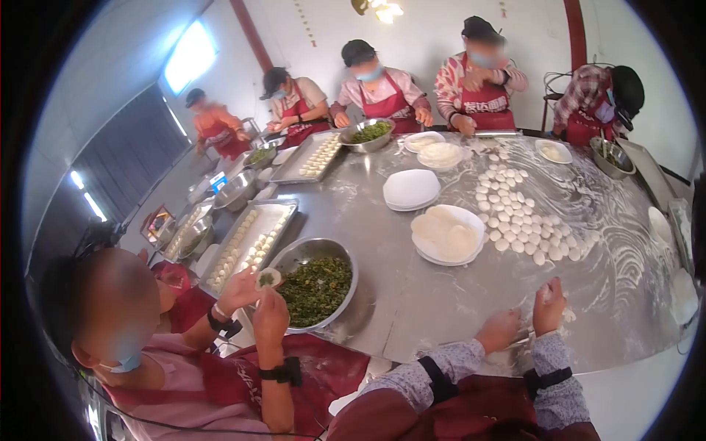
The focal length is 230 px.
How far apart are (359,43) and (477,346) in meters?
1.10

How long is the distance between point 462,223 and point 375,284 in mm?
274

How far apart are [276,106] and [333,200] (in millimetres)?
1073

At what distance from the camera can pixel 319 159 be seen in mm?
1039

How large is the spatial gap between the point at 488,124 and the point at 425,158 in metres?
0.43

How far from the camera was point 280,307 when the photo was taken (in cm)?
39.5

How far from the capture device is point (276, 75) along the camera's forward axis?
1111 millimetres

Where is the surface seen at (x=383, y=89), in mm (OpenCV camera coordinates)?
(84, -708, 982)

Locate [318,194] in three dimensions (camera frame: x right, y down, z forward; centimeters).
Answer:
(-20.3, -14.6, 92.8)

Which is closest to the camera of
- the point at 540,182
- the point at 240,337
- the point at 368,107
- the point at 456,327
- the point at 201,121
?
the point at 456,327

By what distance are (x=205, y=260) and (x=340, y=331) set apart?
75.6 centimetres

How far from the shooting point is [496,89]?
0.75 meters

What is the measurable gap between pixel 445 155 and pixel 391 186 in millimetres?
252

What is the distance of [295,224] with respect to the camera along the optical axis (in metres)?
0.83

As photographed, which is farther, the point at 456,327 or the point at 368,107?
the point at 368,107

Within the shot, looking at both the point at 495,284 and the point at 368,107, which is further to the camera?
the point at 368,107

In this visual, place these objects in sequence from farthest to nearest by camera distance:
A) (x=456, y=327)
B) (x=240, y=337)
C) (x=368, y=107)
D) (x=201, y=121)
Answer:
(x=201, y=121)
(x=368, y=107)
(x=240, y=337)
(x=456, y=327)

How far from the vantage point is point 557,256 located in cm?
42.2

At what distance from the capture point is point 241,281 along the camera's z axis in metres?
0.49

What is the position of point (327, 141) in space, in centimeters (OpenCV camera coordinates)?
(-21.1, -47.3, 113.7)

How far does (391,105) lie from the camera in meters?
1.01

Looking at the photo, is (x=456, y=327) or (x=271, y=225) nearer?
(x=456, y=327)

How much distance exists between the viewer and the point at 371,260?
61.3 centimetres
